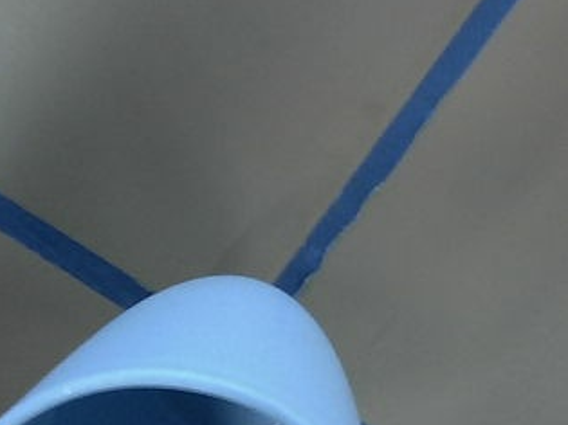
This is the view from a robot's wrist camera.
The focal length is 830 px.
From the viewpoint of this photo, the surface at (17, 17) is 0.236 meters away.
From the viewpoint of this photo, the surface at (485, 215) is 0.260 meters away.
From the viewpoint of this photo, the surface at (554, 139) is 0.258 meters away.
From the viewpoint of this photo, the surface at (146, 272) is 0.252 meters away.
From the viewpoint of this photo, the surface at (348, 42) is 0.246 meters away.
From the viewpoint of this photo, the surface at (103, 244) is 0.249 meters away.
